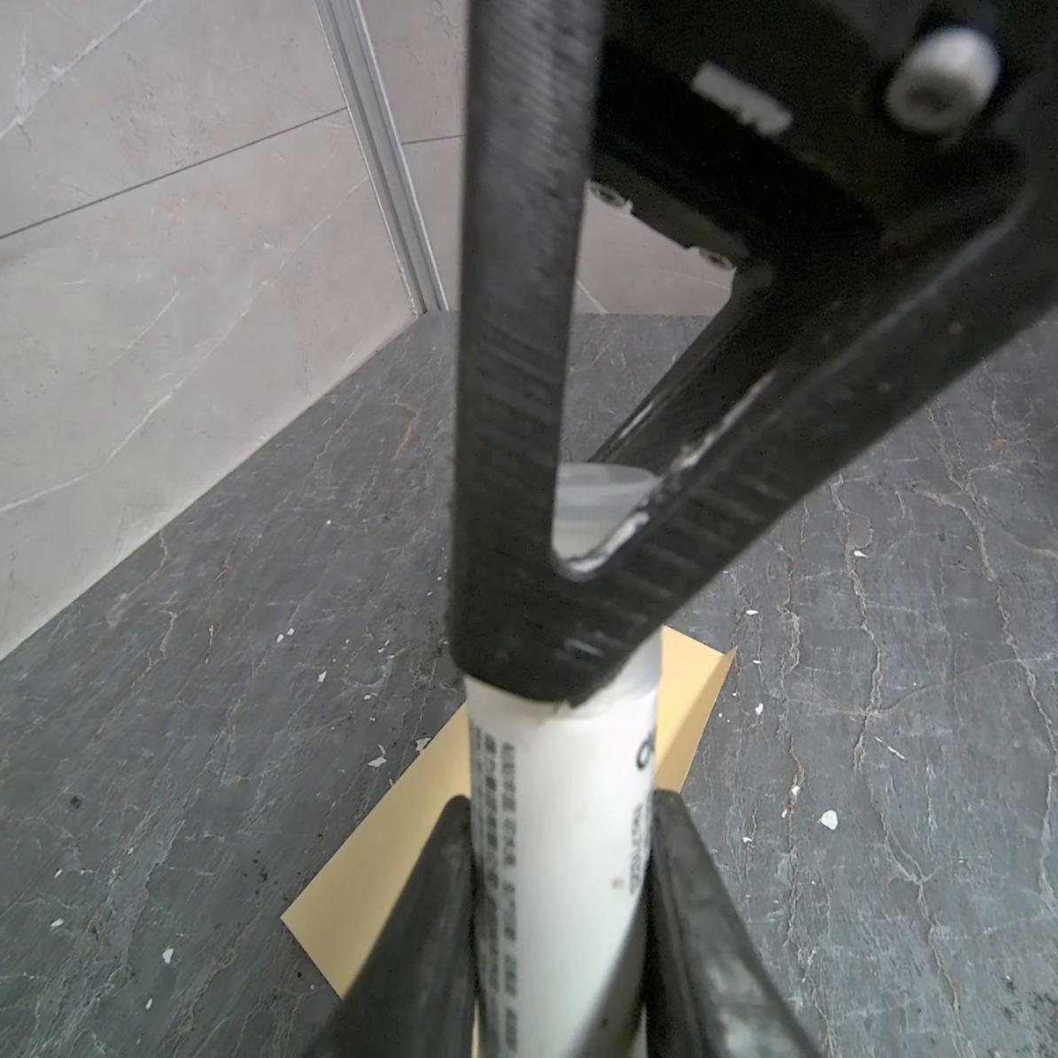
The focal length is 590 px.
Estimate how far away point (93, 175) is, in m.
0.477
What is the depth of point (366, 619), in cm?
39.8
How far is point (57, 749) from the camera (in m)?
0.363
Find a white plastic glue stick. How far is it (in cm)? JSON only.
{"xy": [562, 765], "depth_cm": 6.7}
